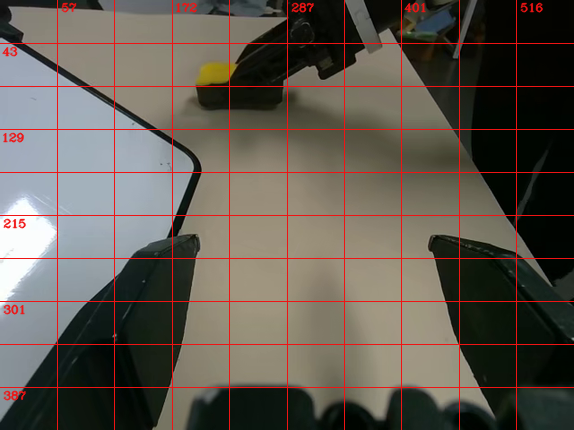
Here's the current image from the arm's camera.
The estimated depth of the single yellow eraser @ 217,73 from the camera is 30 centimetres.
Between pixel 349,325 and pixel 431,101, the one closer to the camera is pixel 349,325.
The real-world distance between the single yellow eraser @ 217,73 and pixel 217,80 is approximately 1 centimetre.
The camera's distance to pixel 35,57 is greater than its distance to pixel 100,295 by 11 centimetres.
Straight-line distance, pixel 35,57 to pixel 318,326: 20 centimetres.
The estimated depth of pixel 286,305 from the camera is 17 centimetres.
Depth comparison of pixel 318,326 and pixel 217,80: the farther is pixel 217,80.
